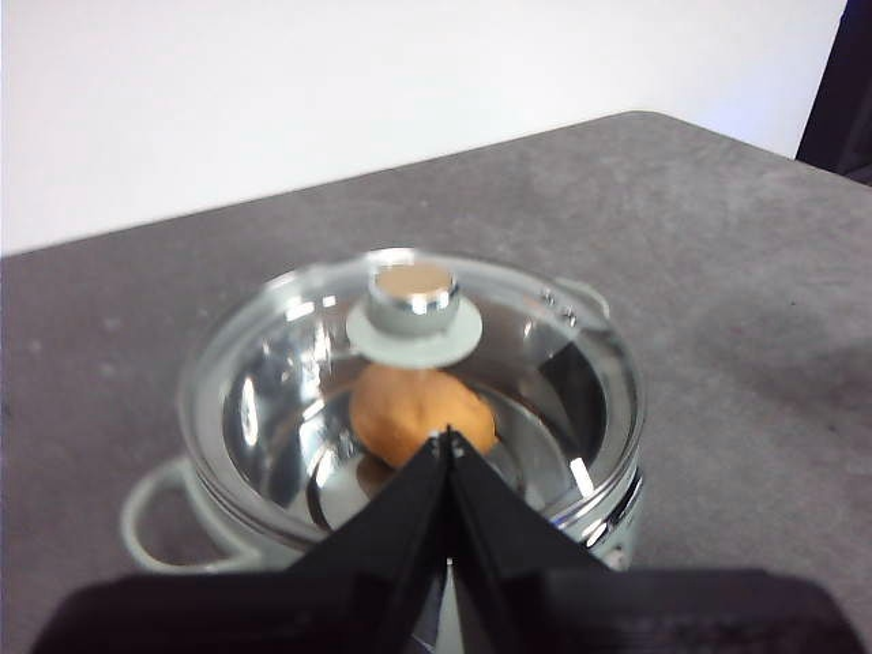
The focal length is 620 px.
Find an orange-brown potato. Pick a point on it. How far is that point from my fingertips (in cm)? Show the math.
Where the fingertips would meet: pixel (445, 453), depth ≈ 13.3 cm
Orange-brown potato: pixel (401, 405), depth ≈ 36.6 cm
Forward = object depth − fingertip depth = 36.6 − 13.3 = 23.3 cm
Right of the fingertips ≈ -2.7 cm
Down from the fingertips ≈ 1.9 cm
Straight-line distance = √(forward² + right² + down²) = √(23.3² + (-2.7)² + 1.9²) = 23.5 cm
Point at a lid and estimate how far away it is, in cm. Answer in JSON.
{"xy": [274, 402], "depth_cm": 37.8}
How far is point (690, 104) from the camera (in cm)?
121.2
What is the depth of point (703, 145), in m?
0.980
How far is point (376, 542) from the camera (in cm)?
8.5
